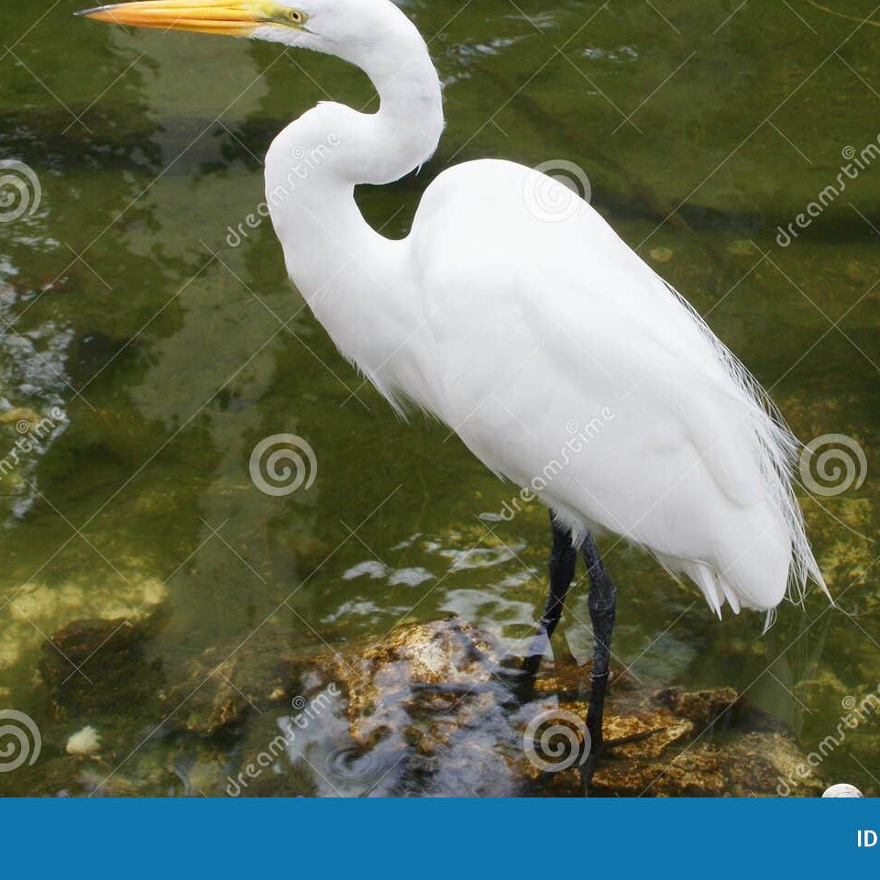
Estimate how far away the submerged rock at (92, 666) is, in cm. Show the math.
Endpoints: (38, 666), (160, 667)
Real size ≈ 34.6 cm
Apparent size = √((160 - 38)² + (667 - 666)²) = 122 px
Focal length ≈ 1360 px
Depth = focal length × real size / apparent size = 1360 × 34.6 / 122 = 385.7 cm
